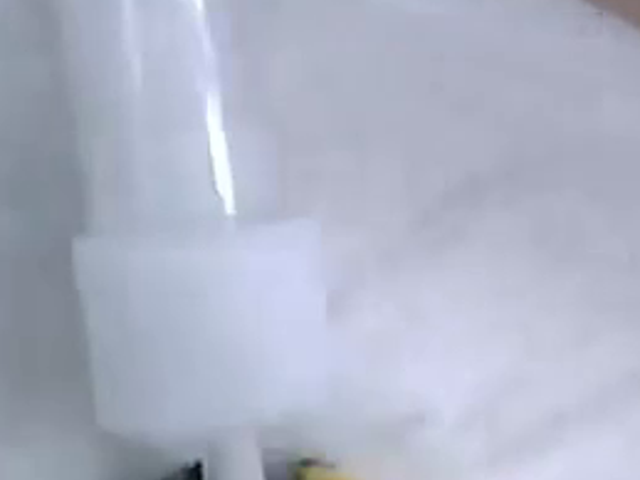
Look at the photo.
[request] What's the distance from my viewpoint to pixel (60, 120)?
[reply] 11.8cm
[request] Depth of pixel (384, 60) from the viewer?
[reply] 12.6cm
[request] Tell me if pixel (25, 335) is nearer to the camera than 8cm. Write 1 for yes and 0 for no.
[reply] 0
